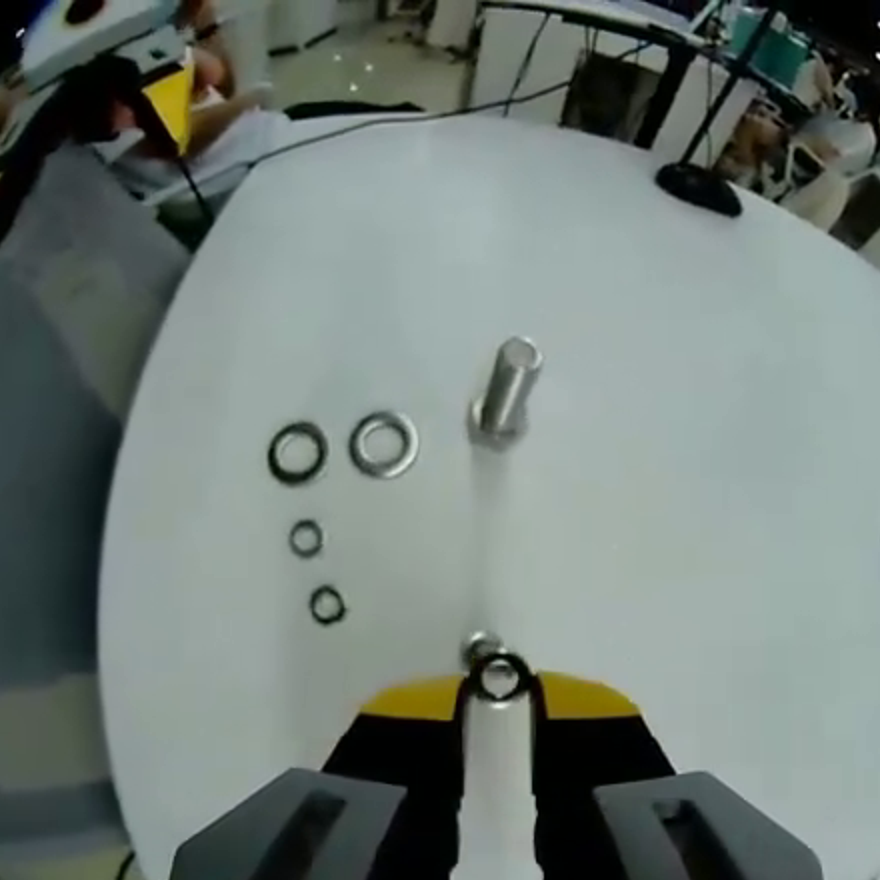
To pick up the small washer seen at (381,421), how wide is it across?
Around 3.5 cm, I'd say.

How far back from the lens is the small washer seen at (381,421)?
I'd say 21.5 cm.

